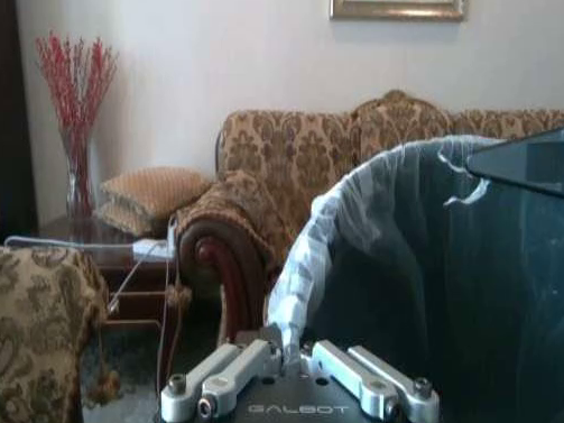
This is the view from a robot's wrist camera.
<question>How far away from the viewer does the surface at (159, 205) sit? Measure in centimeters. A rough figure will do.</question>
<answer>Approximately 166 cm.</answer>
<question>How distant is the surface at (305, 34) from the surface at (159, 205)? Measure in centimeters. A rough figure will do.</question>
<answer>That's roughly 118 cm.</answer>
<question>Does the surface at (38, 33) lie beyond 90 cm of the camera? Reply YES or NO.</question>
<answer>YES</answer>
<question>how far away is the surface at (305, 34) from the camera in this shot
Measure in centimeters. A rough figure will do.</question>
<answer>Maybe 220 cm.</answer>
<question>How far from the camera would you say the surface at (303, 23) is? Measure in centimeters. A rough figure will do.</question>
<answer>Roughly 219 cm from the viewpoint.</answer>
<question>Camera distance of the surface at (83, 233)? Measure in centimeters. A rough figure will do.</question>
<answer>Approximately 175 cm.</answer>
